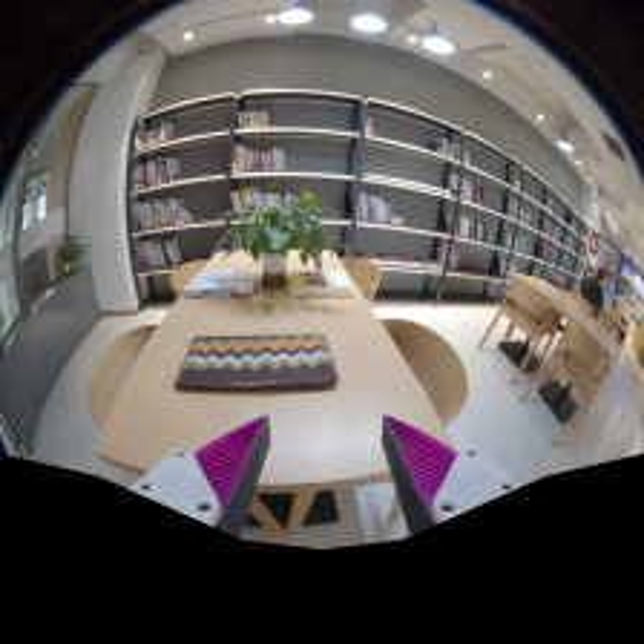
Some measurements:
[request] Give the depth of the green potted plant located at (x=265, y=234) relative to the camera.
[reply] About 0.722m
